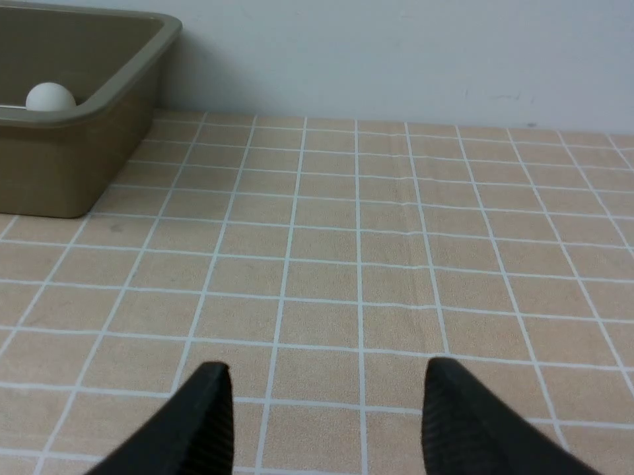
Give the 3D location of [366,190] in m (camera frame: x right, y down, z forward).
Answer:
(0.040, -0.038, 0.477)

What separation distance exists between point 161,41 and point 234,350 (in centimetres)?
26.7

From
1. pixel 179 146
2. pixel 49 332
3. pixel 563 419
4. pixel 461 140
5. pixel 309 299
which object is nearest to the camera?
pixel 563 419

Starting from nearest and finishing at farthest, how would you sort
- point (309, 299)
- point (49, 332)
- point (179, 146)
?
point (49, 332) → point (309, 299) → point (179, 146)

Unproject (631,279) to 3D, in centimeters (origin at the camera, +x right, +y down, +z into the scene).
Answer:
(20.8, 2.8, 40.1)

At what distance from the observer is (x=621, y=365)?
0.337 metres

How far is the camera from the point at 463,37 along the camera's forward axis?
54.0cm

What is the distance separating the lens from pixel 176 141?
528 mm

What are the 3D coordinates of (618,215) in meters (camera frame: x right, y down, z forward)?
(0.232, -0.017, 0.467)

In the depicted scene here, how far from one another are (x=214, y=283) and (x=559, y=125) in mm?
390

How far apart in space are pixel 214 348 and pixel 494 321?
166 millimetres

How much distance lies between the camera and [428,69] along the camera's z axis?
557 millimetres

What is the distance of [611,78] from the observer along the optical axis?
1.825 ft

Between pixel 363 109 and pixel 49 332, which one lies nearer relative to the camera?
pixel 49 332

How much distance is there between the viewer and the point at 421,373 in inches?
12.67

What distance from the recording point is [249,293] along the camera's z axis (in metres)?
0.367

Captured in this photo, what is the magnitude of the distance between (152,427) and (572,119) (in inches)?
22.79

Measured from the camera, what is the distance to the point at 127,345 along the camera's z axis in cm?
32.7

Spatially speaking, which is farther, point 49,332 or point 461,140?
point 461,140

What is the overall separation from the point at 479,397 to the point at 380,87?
501 mm

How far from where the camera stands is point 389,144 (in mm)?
545

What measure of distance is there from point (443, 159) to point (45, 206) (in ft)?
1.055

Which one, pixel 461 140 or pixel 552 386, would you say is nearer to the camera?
pixel 552 386
